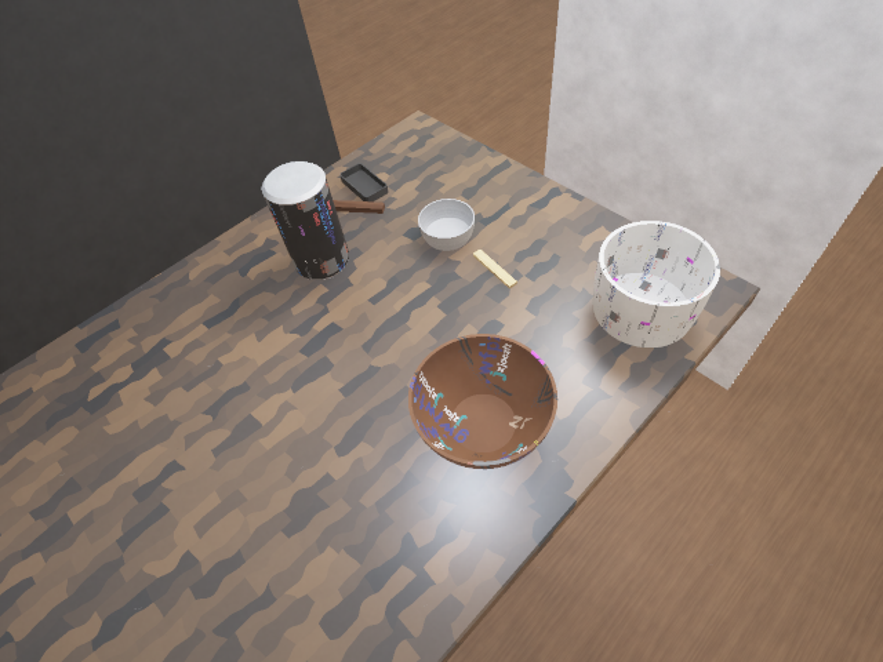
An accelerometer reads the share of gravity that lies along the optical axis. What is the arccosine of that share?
36°
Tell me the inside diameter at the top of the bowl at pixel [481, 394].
12cm
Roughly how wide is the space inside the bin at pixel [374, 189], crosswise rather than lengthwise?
3cm
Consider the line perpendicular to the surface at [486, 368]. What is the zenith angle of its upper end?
54°
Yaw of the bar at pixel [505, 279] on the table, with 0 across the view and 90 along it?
54°
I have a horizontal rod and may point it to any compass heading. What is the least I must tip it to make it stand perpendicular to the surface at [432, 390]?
32°
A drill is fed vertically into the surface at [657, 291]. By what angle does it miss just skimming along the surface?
90°
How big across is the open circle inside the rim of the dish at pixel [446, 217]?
6cm
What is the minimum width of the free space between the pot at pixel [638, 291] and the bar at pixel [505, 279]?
8cm
